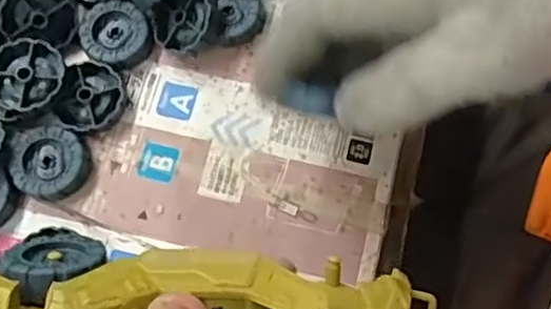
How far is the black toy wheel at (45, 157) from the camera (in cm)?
35.6
